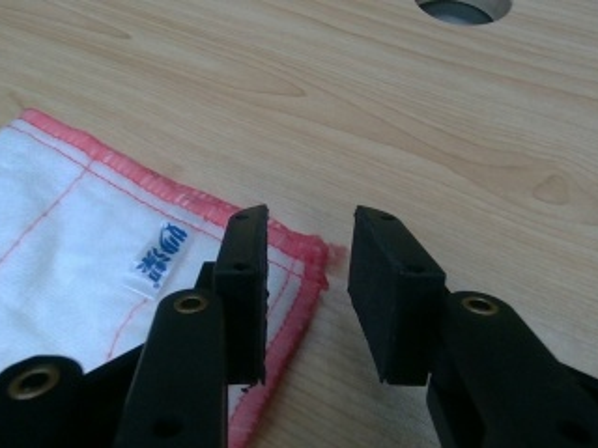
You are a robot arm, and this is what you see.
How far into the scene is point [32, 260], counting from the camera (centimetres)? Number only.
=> 13.4
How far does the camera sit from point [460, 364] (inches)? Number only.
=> 2.4
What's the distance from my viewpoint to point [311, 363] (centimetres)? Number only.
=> 12.2
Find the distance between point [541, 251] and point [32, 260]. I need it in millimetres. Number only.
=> 175
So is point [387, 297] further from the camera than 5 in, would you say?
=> No.
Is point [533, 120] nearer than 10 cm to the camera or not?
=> No.
